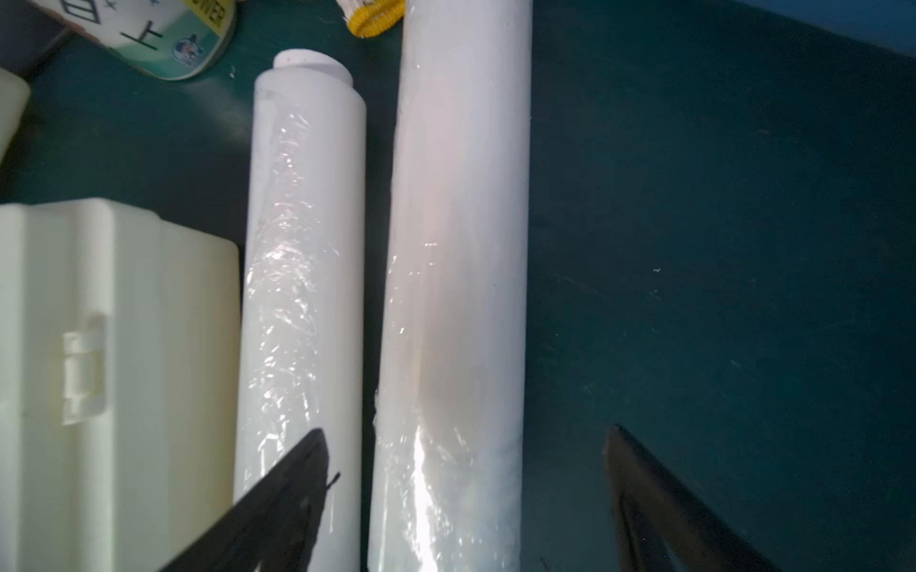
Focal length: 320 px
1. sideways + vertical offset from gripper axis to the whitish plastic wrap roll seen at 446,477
left by 0.5cm; down by 3.5cm
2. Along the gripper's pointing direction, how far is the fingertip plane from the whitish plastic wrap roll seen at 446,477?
1.6cm
